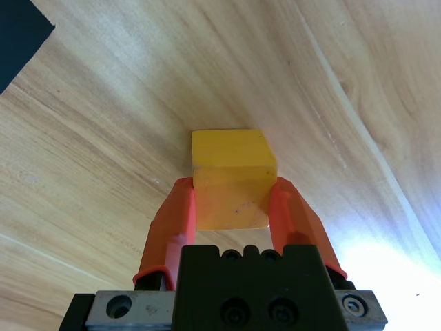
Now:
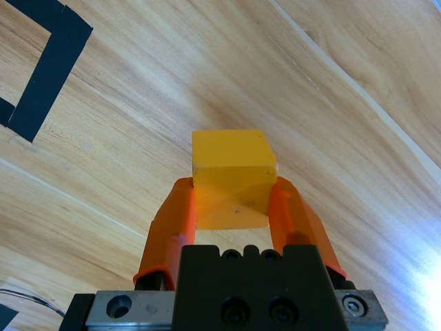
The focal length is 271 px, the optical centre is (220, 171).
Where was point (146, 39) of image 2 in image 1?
[136, 56]
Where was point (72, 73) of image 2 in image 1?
[15, 84]
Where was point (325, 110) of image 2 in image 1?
[336, 169]
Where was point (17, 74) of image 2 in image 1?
out of view
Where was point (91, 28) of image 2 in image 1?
[53, 26]
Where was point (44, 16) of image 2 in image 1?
out of view
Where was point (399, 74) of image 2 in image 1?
[419, 142]
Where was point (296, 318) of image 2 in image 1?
on the gripper
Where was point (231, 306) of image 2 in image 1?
on the gripper
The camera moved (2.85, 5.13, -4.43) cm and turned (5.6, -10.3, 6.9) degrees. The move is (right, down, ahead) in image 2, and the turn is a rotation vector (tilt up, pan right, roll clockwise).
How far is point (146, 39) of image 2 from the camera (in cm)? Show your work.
In image 1: (136, 56)
Lens distortion: small
Without the rotation = (136, 56) rotated by (-5.6, 10.3, -6.9) degrees = (178, 97)
Disparity in y = 97 − 39 = 58 px
Pixels from centre = 97 − 171 = -74 px
Depth = (focal length × move down − pixels from centre × move ahead) / disparity = (271 × 5.13 − (-74) × (-4.43)) / 58 = (1390.23 − 327.82) / 58 = 1062.41 / 58 = 18.3 cm
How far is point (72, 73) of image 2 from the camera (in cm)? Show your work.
In image 1: (15, 84)
Lens distortion: small
Without the rotation = (15, 84) rotated by (-5.6, 10.3, -6.9) degrees = (80, 139)
Disparity in y = 139 − 73 = 66 px
Pixels from centre = 139 − 171 = -32 px
Depth = (focal length × move down − pixels from centre × move ahead) / disparity = (271 × 5.13 − (-32) × (-4.43)) / 66 = (1390.23 − 141.76) / 66 = 1248.47 / 66 = 18.9 cm
